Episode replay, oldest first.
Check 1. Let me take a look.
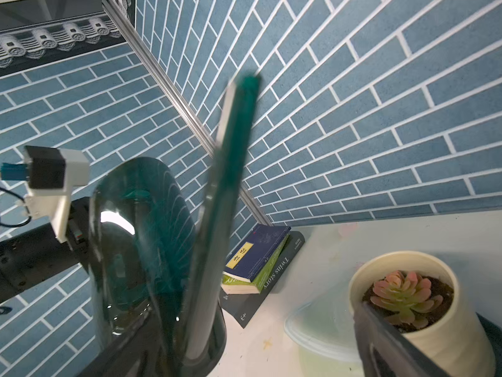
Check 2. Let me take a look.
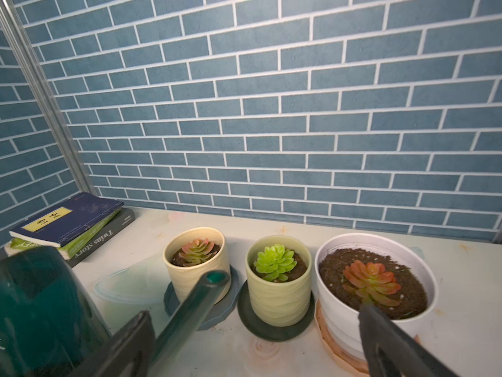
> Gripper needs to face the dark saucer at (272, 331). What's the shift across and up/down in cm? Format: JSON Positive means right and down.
{"right_cm": 3.2, "down_cm": 23.2}
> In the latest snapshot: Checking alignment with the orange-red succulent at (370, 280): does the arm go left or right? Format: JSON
{"estimate": "right"}
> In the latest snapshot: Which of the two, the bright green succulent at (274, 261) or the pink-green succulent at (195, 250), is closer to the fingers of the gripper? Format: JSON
{"estimate": "bright green succulent"}
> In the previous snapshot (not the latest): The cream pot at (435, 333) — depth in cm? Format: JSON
{"estimate_cm": 17.2}
